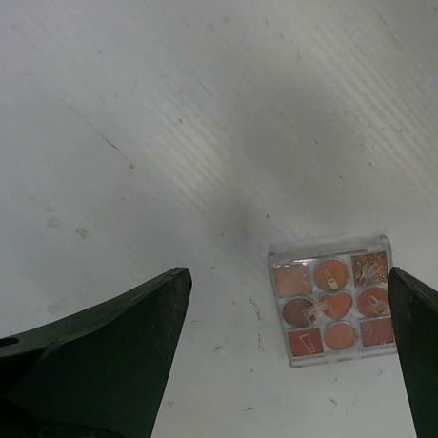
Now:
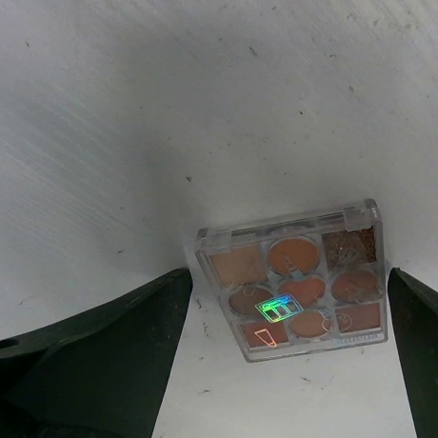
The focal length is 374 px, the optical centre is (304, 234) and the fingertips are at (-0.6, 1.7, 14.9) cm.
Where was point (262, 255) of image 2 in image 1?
[310, 272]
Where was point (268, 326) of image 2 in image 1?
[309, 331]
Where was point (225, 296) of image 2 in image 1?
[280, 306]
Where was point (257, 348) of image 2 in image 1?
[298, 357]
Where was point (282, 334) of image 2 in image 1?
[319, 343]
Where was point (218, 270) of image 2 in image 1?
[278, 284]
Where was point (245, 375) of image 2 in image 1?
[285, 392]
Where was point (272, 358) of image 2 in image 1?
[310, 364]
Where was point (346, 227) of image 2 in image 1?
[367, 251]
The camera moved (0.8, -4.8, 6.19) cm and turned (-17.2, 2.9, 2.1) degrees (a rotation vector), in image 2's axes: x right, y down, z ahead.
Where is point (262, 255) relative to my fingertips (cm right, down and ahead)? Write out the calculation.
In image 1: (310, 272)
Lens distortion: small
Without the rotation = (310, 272) rotated by (17.2, -2.9, -2.1) degrees = (290, 159)
Parallax in y = 159 - 255 = -96 px
Pixels from centre = 159 - 234 = -75 px
Depth = (focal length * move down - pixels from centre * move ahead) / parallax = (374 * (-4.8) - (-75) * 6.19) / (-96) = (-1795.2 - (-464.25)) / (-96) = -1330.95 / (-96) = 13.9 cm
Right of the camera = (x - centre x) * depth / focal length = (262 - 304) * 13.9 / 374 = -1.6 cm
Down from the camera = (y - centre y) * depth / focal length = (255 - 234) * 13.9 / 374 = 0.8 cm
Offset = (right, down, depth) - fingertips = (-1.6, 0.8, 13.9) - (-0.6, 1.7, 14.9) = (-1.0, -0.9, -1.0) cm
Would closing now pinch that exact spot? maybe
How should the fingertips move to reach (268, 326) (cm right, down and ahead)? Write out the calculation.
In image 1: (309, 331)
Lens distortion: small
Without the rotation = (309, 331) rotated by (17.2, -2.9, -2.1) degrees = (291, 217)
Parallax in y = 217 - 326 = -109 px
Pixels from centre = 217 - 234 = -17 px
Depth = (focal length * move down - pixels from centre * move ahead) / parallax = (374 * (-4.8) - (-17) * 6.19) / (-109) = (-1795.2 - (-105.23)) / (-109) = -1689.97 / (-109) = 15.5 cm
Right of the camera = (x - centre x) * depth / focal length = (268 - 304) * 15.5 / 374 = -1.5 cm
Down from the camera = (y - centre y) * depth / focal length = (326 - 234) * 15.5 / 374 = 3.8 cm
Offset = (right, down, depth) - fingertips = (-1.5, 3.8, 15.5) - (-0.6, 1.7, 14.9) = (-0.9, 2.1, 0.6) cm
Would closing now pinch that exact spot? no
